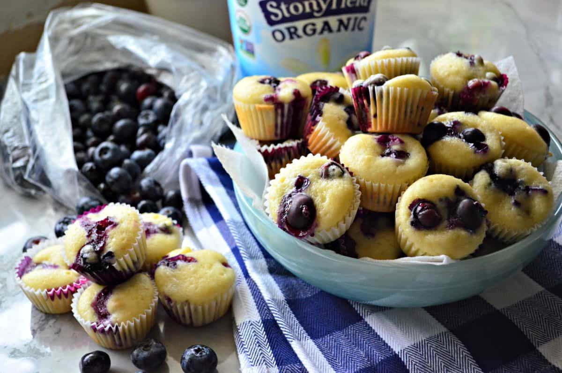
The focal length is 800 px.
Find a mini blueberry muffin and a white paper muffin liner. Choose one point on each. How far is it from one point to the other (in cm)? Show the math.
Mini blueberry muffin: pixel (312, 199), depth ≈ 39.6 cm
White paper muffin liner: pixel (332, 230), depth ≈ 39.4 cm
Offset across the image ≈ 1.8 cm
Depth offset = 39.6 − 39.4 = 0.2 cm
Total distance = √(offset across the image² + depth offset²) = √(1.8² + 0.2²) = 1.8 cm
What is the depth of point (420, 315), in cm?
41.8
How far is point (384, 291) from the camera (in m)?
0.392
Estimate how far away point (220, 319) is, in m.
0.441
